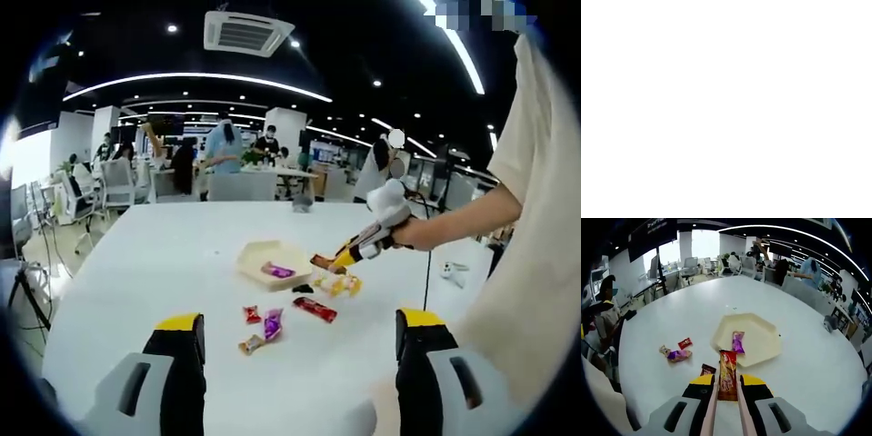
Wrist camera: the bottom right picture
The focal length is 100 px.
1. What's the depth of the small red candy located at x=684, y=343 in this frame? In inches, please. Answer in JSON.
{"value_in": 11}
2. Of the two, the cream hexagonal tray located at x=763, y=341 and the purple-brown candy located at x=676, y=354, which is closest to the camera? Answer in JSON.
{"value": "purple-brown candy"}
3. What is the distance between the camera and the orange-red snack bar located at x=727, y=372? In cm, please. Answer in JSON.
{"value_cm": 13}
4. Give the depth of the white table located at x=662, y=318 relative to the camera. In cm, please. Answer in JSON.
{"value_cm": 38}
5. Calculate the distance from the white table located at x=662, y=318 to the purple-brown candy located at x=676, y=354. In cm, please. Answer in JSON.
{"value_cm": 25}
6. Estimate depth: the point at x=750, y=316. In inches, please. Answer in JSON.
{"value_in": 14}
